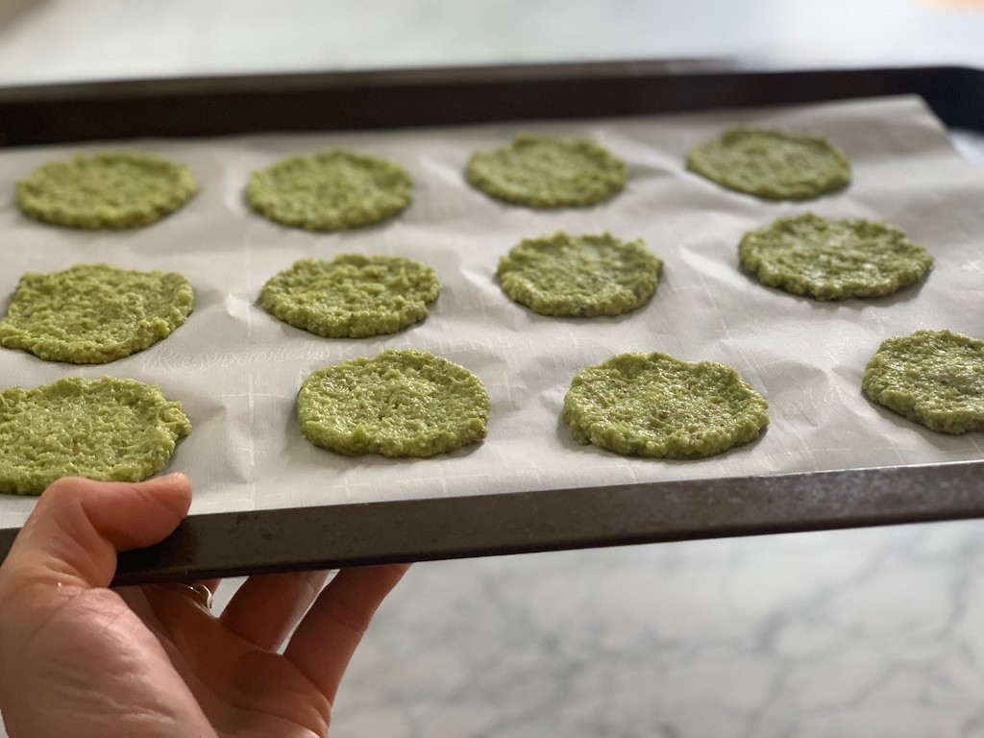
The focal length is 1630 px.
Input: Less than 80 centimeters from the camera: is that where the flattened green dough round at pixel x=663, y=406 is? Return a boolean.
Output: true
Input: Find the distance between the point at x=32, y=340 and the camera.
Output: 61.5 centimeters
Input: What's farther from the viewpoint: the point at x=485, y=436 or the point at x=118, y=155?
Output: the point at x=118, y=155
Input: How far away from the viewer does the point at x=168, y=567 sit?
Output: 51.1 centimeters
